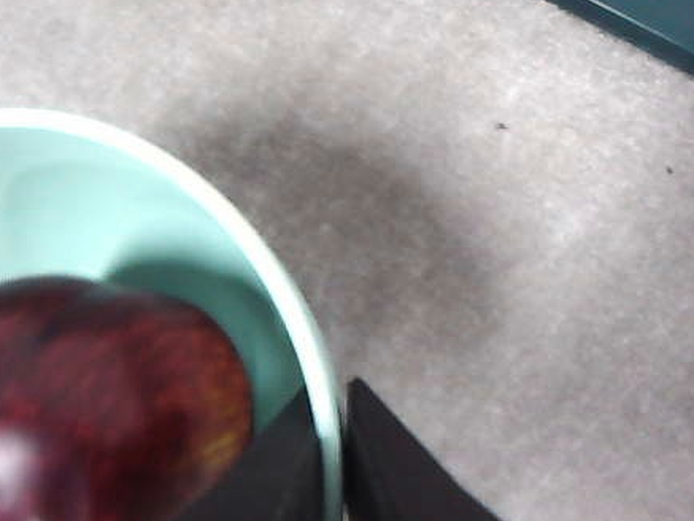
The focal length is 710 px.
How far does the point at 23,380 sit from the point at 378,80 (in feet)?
0.318

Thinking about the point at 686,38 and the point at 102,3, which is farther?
the point at 102,3

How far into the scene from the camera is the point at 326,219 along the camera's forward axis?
0.532ft

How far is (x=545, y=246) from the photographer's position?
150mm

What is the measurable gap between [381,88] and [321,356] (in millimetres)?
79

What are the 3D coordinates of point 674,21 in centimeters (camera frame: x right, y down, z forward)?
(6.4, -4.7, 14.1)

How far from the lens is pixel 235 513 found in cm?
8.1

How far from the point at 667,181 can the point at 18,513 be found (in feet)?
0.425

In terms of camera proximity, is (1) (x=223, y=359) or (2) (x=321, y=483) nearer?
(2) (x=321, y=483)

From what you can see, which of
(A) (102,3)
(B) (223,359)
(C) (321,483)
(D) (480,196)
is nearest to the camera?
(C) (321,483)

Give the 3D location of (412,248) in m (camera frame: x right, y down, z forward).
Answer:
(0.014, -0.003, 0.157)

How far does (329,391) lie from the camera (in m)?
0.102

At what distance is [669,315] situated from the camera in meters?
0.143

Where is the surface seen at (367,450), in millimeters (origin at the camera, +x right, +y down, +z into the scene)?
(3, 25, 97)

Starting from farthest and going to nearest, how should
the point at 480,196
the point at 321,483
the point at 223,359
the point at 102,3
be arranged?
the point at 102,3, the point at 480,196, the point at 223,359, the point at 321,483

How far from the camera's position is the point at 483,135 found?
0.155 metres

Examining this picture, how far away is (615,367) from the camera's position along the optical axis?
14.5 cm

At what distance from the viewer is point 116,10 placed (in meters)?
0.180

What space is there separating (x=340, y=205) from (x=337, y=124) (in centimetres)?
1.9

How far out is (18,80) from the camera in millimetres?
186

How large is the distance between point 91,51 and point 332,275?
0.087m

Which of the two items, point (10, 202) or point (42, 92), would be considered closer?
point (10, 202)

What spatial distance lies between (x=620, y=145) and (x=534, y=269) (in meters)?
0.031
